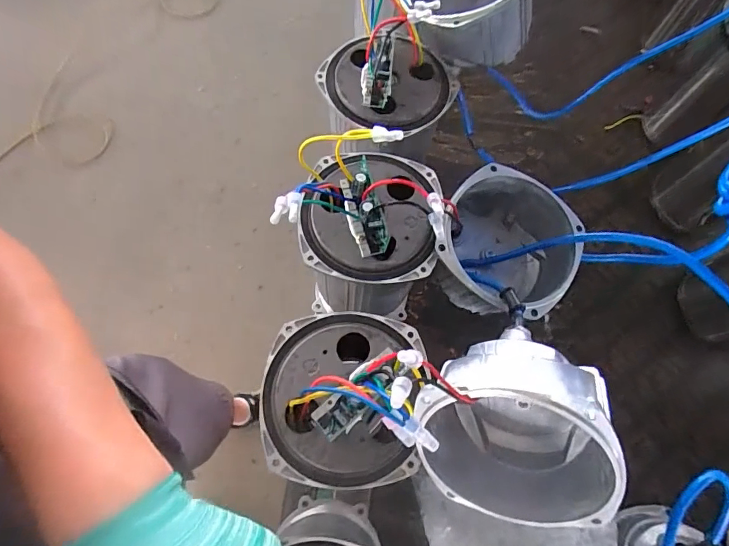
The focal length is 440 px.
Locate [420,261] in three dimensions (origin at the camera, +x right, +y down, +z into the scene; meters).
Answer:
(0.051, -0.010, 0.393)

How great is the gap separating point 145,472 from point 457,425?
239 mm

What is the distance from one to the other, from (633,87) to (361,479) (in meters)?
0.80

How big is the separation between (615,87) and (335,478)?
790mm

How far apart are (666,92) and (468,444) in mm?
712

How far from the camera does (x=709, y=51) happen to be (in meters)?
0.61

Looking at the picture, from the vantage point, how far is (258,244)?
1.46m

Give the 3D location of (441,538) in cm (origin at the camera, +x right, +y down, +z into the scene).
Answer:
(8.5, 29.4, 48.4)

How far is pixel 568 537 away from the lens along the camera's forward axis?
452 mm

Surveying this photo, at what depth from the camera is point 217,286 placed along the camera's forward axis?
57.88 inches

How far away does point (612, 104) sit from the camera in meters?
0.75

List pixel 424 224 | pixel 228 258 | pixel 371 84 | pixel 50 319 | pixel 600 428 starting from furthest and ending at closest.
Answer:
1. pixel 228 258
2. pixel 371 84
3. pixel 424 224
4. pixel 50 319
5. pixel 600 428

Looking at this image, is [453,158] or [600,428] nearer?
[600,428]

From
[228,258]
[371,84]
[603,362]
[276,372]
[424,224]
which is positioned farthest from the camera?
[228,258]

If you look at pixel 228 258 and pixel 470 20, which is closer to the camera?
pixel 470 20

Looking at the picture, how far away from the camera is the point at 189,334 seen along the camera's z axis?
140.1 centimetres

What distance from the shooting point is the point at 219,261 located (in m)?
1.51

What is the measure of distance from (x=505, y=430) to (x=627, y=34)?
2.808ft

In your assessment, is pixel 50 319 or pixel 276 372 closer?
pixel 50 319

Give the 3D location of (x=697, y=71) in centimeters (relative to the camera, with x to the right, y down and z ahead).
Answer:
(49.7, -30.2, 63.6)

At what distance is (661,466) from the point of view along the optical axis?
565mm

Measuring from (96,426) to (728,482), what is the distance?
0.49m

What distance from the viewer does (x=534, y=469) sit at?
348 mm
